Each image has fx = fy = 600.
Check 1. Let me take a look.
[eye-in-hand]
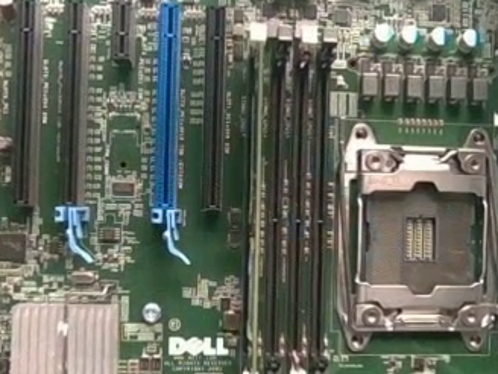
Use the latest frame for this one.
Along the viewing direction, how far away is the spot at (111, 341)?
25.9 cm
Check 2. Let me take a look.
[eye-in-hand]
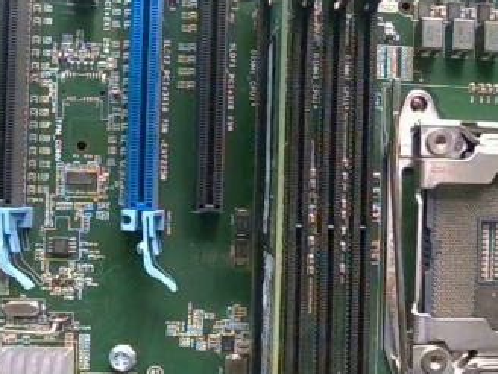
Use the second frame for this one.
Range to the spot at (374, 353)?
19.0 cm
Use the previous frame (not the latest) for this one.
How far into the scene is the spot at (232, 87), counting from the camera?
27.4 cm
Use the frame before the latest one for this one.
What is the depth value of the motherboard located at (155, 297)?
26.7 cm
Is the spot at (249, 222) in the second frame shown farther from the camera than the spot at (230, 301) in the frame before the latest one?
No
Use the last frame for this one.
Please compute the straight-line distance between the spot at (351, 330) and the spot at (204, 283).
4.9 cm
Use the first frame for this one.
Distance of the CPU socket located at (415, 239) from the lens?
27.4 cm
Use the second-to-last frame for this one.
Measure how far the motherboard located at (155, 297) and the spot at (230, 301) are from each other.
3.3 cm
